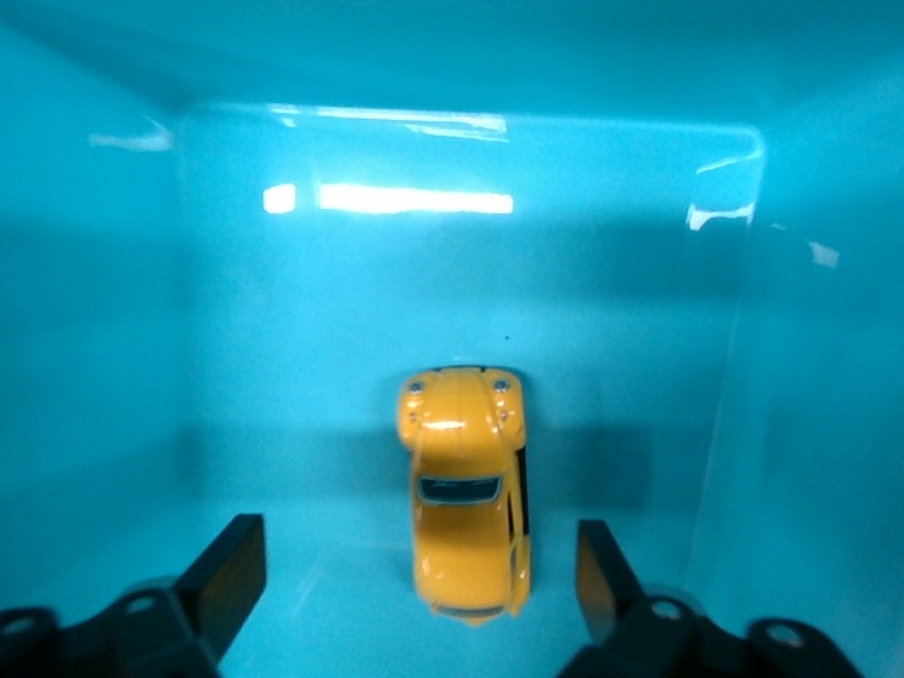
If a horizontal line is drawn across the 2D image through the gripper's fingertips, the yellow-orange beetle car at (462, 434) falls above it.
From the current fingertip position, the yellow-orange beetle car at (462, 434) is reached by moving 0.012 m right, 0.029 m up and 0.027 m forward.
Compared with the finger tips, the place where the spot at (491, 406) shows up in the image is higher.
